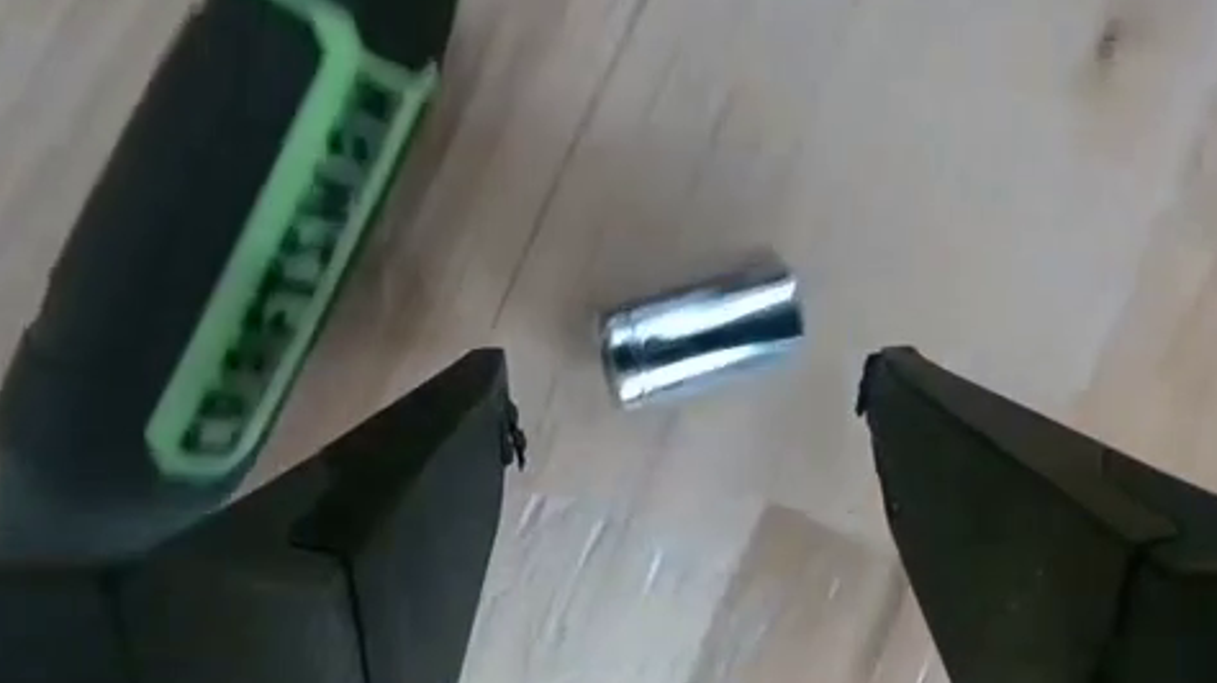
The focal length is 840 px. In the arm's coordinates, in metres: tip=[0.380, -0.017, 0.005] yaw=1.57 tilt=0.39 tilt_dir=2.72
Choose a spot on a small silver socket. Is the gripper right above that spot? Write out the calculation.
Small silver socket: pixel (697, 340)
Where the gripper would land: (675, 365)
Error right in the picture ≈ 0.003 m
Error up in the picture ≈ 0.004 m
Picture right, in the arm's axes = (cos(yaw), sin(yaw)) = (cos(1.57), sin(1.57)) = (0.001, 1.000)
Picture up, in the arm's axes = (-sin(yaw), cos(yaw)) = (-1.000, 0.001)
Move = error right · picture right + error up · picture up = 0.003 · (0.001, 1.000) + 0.004 · (-1.000, 0.001) = (-0.004, 0.003) m
Target = tip + move = (0.380, -0.017) + (-0.004, 0.003) = (0.376, -0.014) m
Distance to move = √((-0.004)² + 0.003²) = 0.005 m
Lined up (within 0.02 m)? 0.005 < 0.02, so yes
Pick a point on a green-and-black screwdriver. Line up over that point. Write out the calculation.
Green-and-black screwdriver: pixel (232, 329)
Where the gripper would land: (675, 365)
Error right in the picture ≈ -0.055 m
Error up in the picture ≈ 0.009 m
Picture right, in the arm's axes = (cos(yaw), sin(yaw)) = (cos(1.57), sin(1.57)) = (0.001, 1.000)
Picture up, in the arm's axes = (-sin(yaw), cos(yaw)) = (-1.000, 0.001)
Move = error right · picture right + error up · picture up = -0.055 · (0.001, 1.000) + 0.009 · (-1.000, 0.001) = (-0.009, -0.055) m
Target = tip + move = (0.380, -0.017) + (-0.009, -0.055) = (0.371, -0.072) m
Distance to move = √((-0.009)² + (-0.055)²) = 0.056 m
Lined up before the move (within 0.02 m)? 0.056 ≥ 0.02, so no
